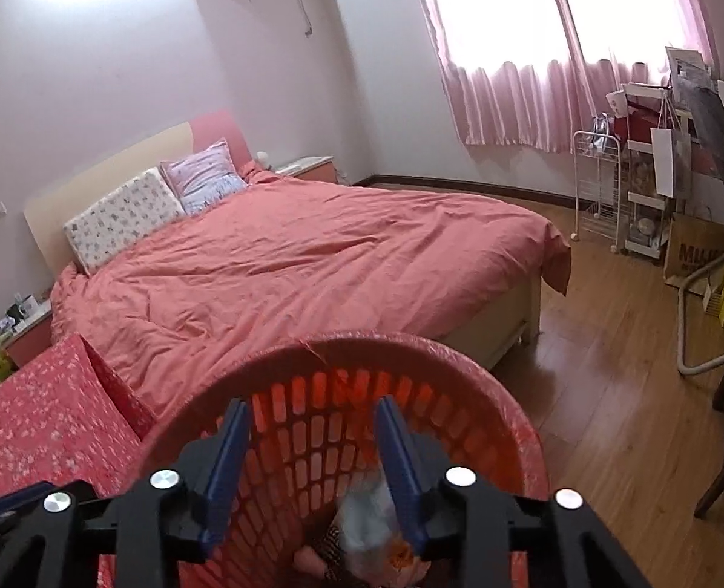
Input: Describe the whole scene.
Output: This is a bedroom with a wooden floor, pale walls and a bright window with pink curtains. A bed with a rumpled coral-pink cover and pillows fills much of the room, and a cluttered shelf cart stands to the right. In front, a dark gripper reaches toward a red plastic basket with a few items at the bottom.
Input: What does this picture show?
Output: A two-fingered gripper is held over a red slatted plastic basket in a bedroom, with a large bed behind it.
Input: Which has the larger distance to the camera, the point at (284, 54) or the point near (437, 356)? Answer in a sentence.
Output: Of the point at (284, 54) and the point near (437, 356), the camera is farther from the point at (284, 54).
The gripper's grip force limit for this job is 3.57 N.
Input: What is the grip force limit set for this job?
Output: 3.57 N
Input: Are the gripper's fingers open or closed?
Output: Open, with a gap between them
